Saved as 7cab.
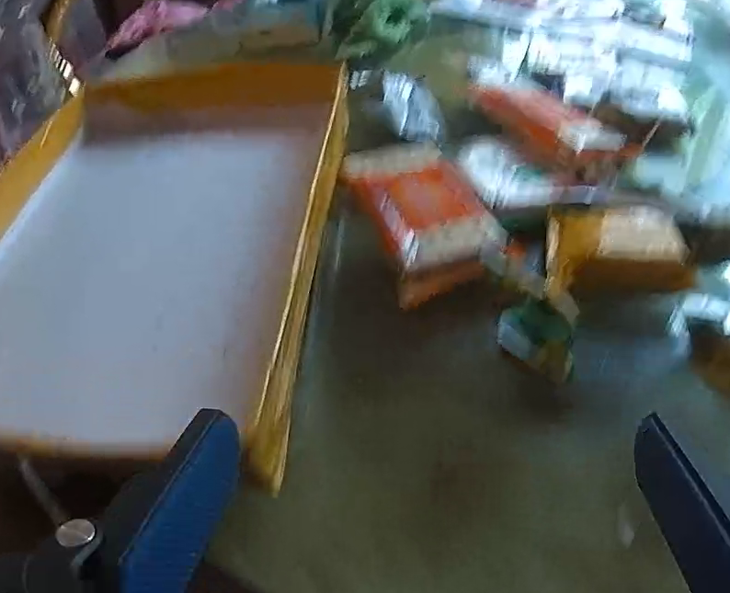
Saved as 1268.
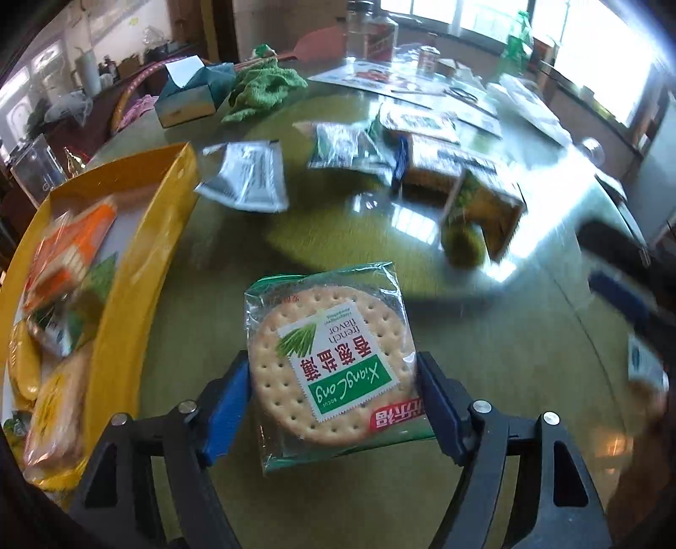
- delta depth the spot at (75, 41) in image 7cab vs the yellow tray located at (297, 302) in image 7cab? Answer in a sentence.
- The spot at (75, 41) in image 7cab sits 95.4 centimeters further back.
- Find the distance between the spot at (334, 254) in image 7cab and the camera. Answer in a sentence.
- I'd say 34.9 centimeters.
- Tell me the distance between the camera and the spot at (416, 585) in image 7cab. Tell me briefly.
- Around 21.1 centimeters.
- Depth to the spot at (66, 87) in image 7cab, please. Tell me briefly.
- Roughly 53.0 centimeters.
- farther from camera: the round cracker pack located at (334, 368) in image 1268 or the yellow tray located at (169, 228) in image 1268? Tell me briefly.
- Farther: the yellow tray
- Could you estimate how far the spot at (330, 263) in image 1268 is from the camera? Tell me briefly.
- Depth: 16.3 centimeters.
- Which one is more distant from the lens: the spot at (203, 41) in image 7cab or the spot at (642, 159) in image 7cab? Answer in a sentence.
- The spot at (203, 41) in image 7cab is farther.
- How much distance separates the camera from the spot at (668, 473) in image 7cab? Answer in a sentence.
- The depth is 8.8 centimeters.
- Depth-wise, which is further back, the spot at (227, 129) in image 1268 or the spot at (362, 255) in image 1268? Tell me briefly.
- the spot at (227, 129) in image 1268
